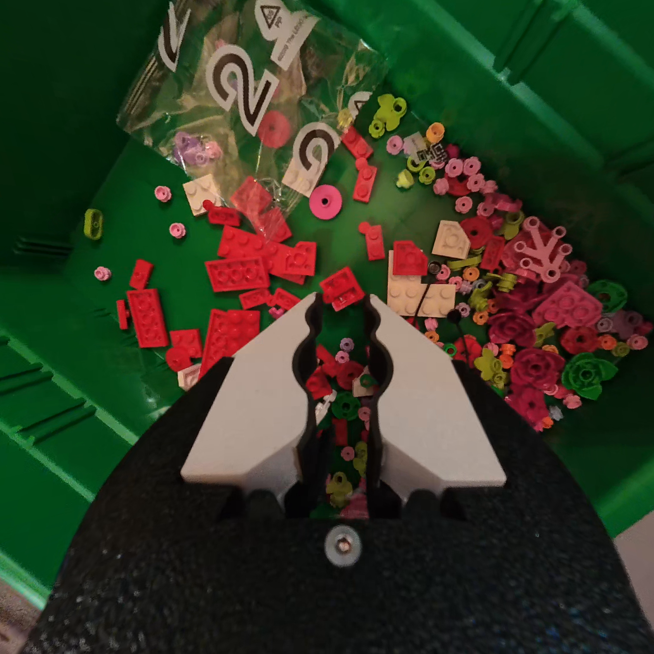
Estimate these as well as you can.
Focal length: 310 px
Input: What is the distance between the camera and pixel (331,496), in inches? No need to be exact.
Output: 7 in
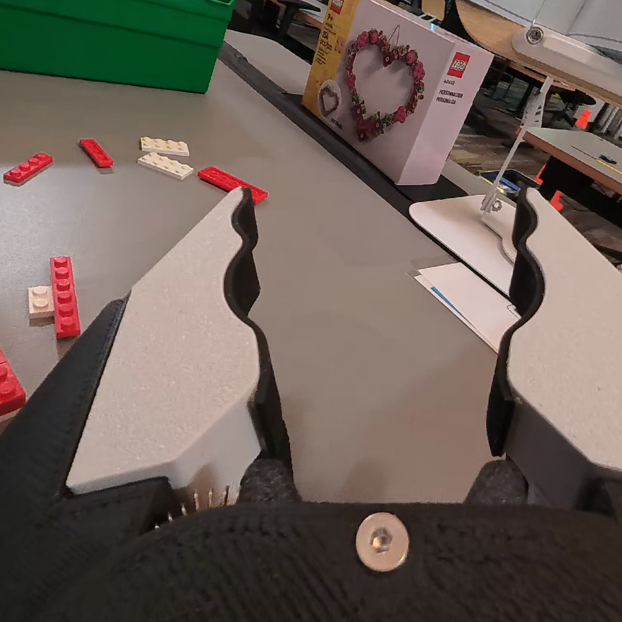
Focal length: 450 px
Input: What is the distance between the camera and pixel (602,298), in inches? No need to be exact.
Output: 3 in
